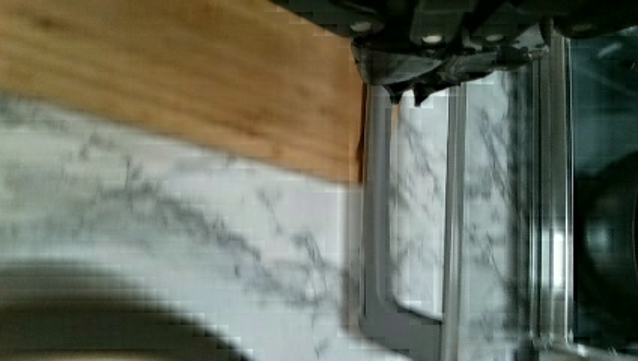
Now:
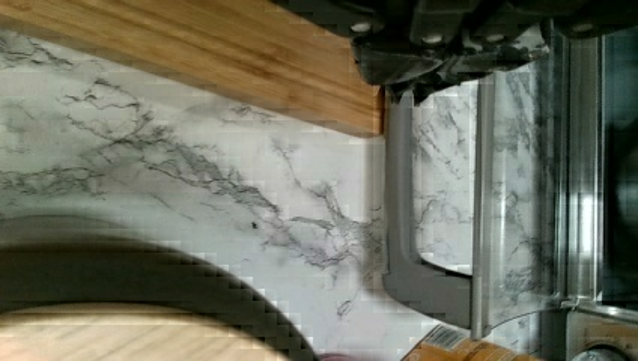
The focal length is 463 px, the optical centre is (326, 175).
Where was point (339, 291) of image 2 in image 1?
[317, 328]
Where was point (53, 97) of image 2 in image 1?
[49, 154]
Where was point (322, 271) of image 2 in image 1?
[301, 310]
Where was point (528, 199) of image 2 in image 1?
[503, 243]
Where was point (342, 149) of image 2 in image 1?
[322, 196]
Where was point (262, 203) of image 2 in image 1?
[245, 249]
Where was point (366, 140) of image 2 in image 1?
[346, 188]
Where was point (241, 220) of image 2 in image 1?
[224, 265]
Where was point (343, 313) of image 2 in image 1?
[321, 350]
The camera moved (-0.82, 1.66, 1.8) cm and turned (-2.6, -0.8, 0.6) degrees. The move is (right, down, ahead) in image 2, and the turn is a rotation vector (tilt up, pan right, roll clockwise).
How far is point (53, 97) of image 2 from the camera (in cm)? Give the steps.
In image 1: (49, 154)
Lens distortion: small
Corrected for the turn = (49, 154) rotated by (2.6, 0.8, -0.6) degrees = (57, 136)
Parallax in y = 136 − 97 = 39 px
Pixels from centre = 136 − 175 = -39 px
Depth = (focal length × move down − pixels from centre × move ahead) ÷ parallax = (463 × 1.66 − (-39) × 1.8) ÷ 39 = (768.58 − (-70.2)) ÷ 39 = 838.78 ÷ 39 = 21.5 cm
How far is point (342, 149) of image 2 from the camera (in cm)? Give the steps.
In image 1: (322, 196)
Lens distortion: small
Corrected for the turn = (322, 196) rotated by (2.6, 0.8, -0.6) degrees = (329, 175)
Parallax in y = 175 − 149 = 26 px
Pixels from centre = 175 − 175 = 0 px
Depth = (focal length × move down − pixels from centre × move ahead) ÷ parallax = (463 × 1.66 − 0 × 1.8) ÷ 26 = (768.58 − 0) ÷ 26 = 768.58 ÷ 26 = 29.6 cm
